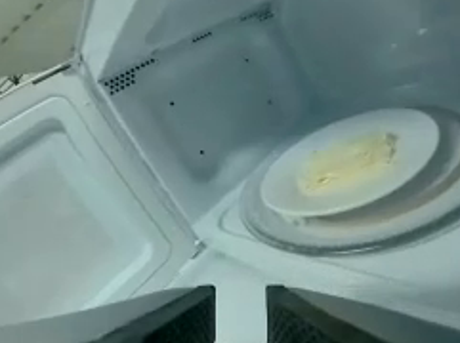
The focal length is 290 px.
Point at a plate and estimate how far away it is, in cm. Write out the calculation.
Position in the image: (354, 162)
Edges: (263, 201), (438, 126)
Size in pixels = √((438 − 263)² + (201 − 126)²) = 190 px
Real size ≈ 14.3 cm
Distance from the camera = focal length × real size / size in pixels = 290 × 14.3 / 190 = 21.8 cm
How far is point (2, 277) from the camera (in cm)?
18.7
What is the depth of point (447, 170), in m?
0.154
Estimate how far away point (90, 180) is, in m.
0.246
